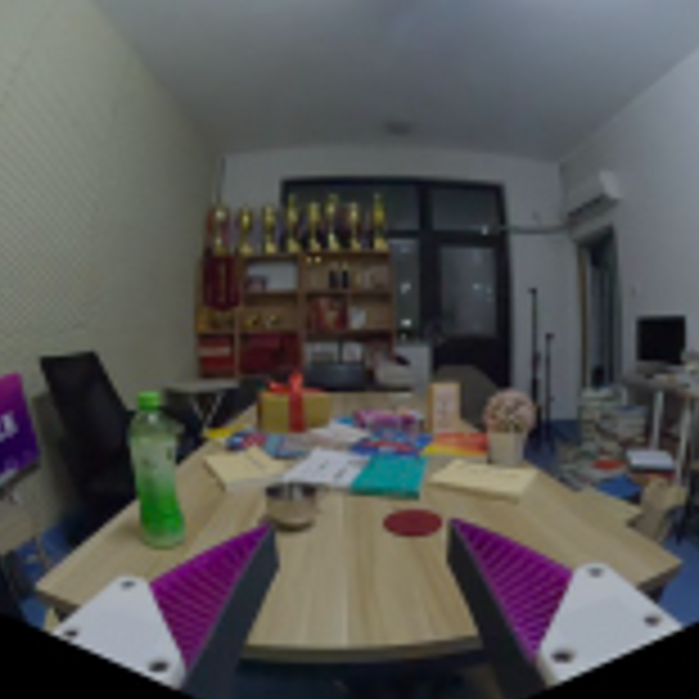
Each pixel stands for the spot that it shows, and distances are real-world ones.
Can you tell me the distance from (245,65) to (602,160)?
3095 millimetres

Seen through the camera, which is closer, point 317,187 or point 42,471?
point 42,471

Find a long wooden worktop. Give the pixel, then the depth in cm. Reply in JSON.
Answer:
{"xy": [363, 584], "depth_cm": 39.2}

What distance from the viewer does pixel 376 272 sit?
3588mm

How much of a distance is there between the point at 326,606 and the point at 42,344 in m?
1.824

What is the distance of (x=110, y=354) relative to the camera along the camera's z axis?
206.9 centimetres

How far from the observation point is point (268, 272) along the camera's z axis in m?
3.590

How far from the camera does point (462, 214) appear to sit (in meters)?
3.800

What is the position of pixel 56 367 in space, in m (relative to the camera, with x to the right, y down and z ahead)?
(-1.224, 0.054, 1.299)

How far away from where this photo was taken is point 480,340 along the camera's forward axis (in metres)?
3.870

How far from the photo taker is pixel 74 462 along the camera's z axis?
118.1 cm

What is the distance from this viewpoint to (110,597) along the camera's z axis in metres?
0.073

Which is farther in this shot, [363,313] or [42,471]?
[363,313]

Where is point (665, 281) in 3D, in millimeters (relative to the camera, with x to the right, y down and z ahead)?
(2306, -543, 2158)

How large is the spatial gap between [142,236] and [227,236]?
4.102 ft

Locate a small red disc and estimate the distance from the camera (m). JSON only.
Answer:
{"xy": [412, 525], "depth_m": 0.543}

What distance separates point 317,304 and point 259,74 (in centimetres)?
206.0

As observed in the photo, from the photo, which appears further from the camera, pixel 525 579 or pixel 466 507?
pixel 466 507

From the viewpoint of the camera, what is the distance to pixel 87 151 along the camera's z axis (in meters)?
1.554

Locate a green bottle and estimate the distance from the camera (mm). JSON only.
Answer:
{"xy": [160, 471], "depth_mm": 442}
